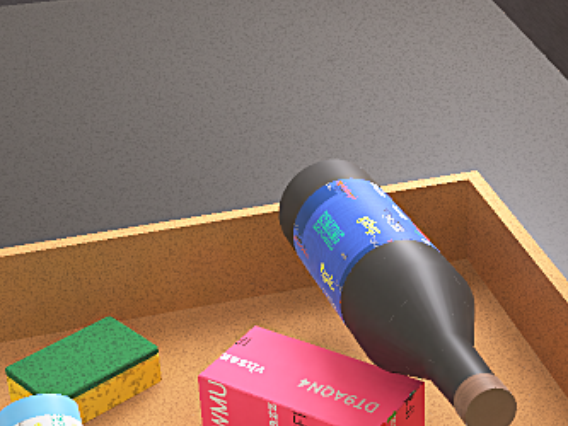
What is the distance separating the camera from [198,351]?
997mm

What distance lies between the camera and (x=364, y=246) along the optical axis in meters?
0.856

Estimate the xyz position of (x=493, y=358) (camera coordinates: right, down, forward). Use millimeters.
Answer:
(149, 104, 971)

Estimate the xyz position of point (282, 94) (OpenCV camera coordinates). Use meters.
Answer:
(-0.002, -0.119, 1.385)

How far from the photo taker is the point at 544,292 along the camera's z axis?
0.937 meters

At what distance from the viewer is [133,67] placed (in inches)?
57.50

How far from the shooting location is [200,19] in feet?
5.154

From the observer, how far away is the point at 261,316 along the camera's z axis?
40.69 inches

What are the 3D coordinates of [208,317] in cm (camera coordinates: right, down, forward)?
(-5.6, 7.9, 103.5)

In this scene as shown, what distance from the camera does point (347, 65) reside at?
1.441 meters

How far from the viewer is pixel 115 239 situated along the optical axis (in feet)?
3.291

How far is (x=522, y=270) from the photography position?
0.972m
